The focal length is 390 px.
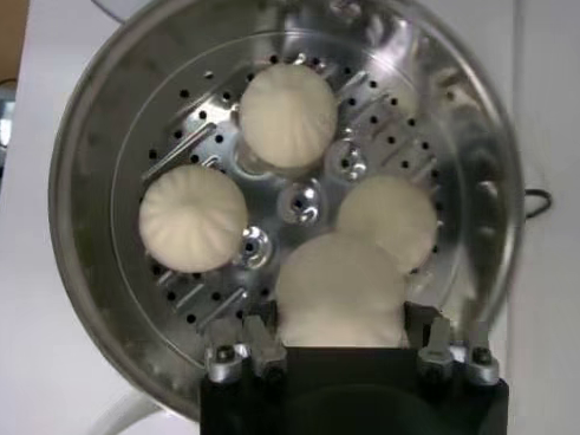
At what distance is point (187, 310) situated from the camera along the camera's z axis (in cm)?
30.1

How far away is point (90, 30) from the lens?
0.465 m

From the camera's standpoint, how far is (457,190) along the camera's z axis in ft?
0.968

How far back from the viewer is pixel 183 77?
312 mm

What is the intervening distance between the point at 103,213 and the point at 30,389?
0.268m

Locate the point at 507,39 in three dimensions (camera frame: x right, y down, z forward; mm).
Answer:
(289, -237, 490)

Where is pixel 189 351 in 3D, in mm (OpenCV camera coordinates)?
(-74, 100, 295)

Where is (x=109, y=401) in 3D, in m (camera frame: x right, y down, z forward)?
(-0.192, 0.196, 0.427)

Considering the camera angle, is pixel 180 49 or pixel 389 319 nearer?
pixel 389 319

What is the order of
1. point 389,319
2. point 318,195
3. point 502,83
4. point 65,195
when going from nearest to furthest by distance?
1. point 389,319
2. point 65,195
3. point 318,195
4. point 502,83

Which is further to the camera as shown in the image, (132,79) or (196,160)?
(196,160)

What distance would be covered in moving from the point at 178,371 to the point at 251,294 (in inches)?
2.85

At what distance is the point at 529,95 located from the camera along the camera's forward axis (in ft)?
1.570

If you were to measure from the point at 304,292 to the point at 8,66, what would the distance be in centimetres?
134.1

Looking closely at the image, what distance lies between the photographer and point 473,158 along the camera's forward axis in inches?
10.76

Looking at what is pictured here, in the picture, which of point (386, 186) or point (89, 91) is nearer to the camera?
point (89, 91)

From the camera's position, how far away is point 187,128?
312mm

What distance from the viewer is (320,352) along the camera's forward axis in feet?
0.524

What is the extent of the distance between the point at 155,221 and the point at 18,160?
0.283 metres

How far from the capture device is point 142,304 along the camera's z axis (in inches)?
11.64

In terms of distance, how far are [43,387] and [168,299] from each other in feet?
0.778

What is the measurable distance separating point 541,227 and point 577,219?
0.053m

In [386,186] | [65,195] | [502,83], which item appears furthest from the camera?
[502,83]
